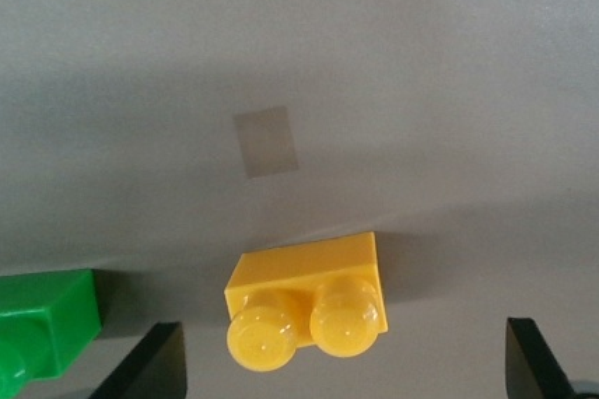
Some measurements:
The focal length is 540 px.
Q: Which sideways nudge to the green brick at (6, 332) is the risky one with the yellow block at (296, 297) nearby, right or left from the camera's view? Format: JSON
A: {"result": "right"}
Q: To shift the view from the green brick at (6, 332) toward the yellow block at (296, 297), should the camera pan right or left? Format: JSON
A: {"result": "right"}
